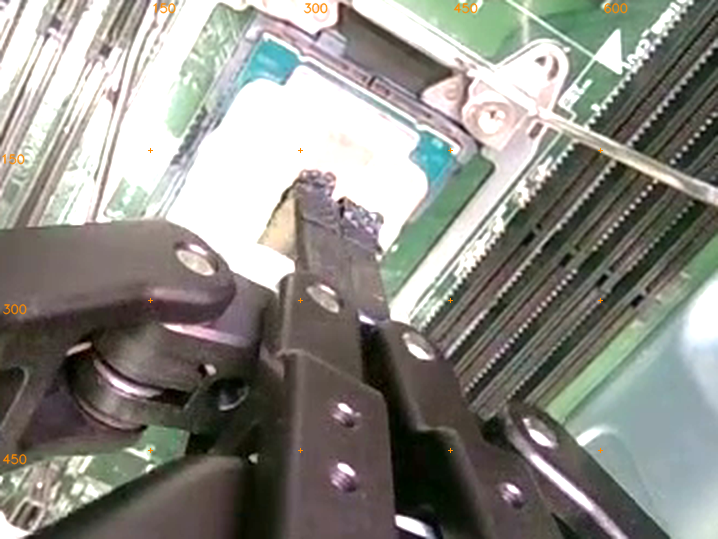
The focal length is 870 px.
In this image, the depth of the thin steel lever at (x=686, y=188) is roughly 133 mm.
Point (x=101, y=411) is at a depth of 105 mm.
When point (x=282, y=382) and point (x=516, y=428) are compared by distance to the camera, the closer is point (x=282, y=382).
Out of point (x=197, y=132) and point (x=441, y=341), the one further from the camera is point (x=441, y=341).
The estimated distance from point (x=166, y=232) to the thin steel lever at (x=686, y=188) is 75 mm.
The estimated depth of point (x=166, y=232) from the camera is 113 mm.
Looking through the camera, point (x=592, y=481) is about 117 mm away.
